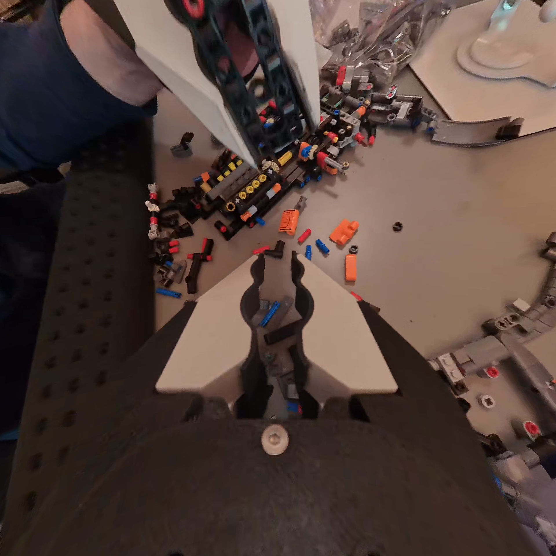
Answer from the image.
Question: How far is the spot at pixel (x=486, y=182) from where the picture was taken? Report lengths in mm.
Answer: About 209 millimetres.

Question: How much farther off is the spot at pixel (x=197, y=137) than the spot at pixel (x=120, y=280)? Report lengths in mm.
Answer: About 88 millimetres.

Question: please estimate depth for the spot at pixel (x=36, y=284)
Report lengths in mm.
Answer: About 263 millimetres.

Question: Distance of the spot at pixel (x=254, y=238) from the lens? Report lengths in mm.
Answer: About 223 millimetres.

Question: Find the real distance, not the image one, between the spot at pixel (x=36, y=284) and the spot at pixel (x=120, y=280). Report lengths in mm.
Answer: About 148 millimetres.

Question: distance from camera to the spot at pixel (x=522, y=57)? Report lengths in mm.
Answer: About 244 millimetres.

